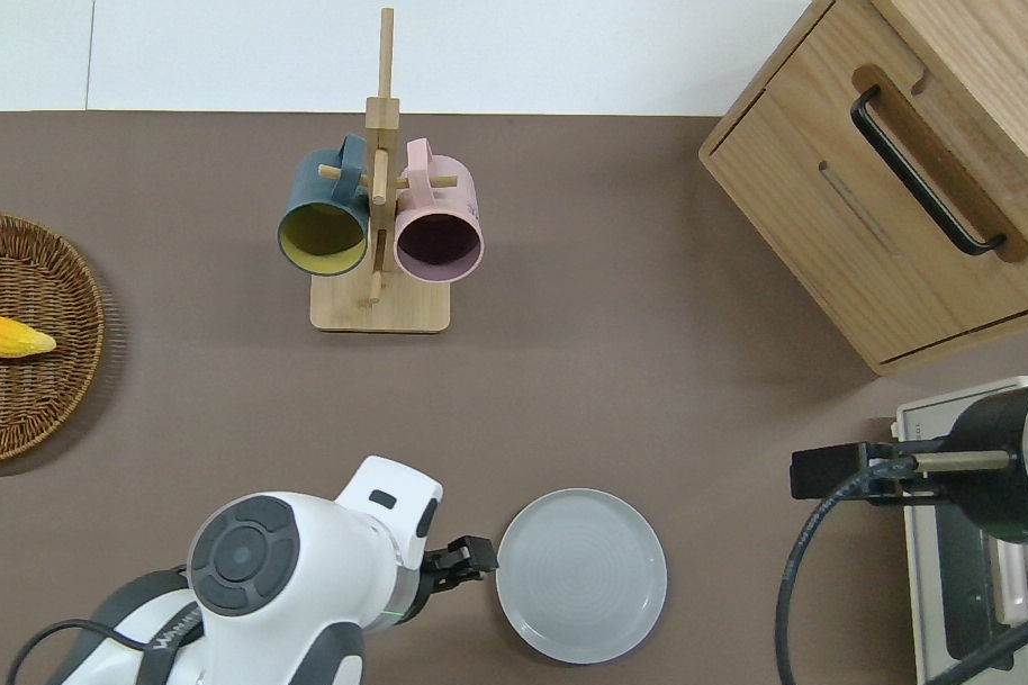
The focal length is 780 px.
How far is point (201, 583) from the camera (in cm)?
44.2
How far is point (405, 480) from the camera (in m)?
0.58
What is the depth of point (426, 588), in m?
0.62
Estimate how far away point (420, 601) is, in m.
0.61
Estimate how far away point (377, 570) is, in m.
0.52
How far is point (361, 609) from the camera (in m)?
0.51
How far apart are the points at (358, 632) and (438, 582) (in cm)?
18.6
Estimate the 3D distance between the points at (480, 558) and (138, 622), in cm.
28.4
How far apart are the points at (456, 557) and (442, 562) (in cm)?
1.3
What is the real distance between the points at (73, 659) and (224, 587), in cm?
13.3
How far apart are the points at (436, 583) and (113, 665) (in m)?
0.28
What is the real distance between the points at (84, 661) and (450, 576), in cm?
31.1
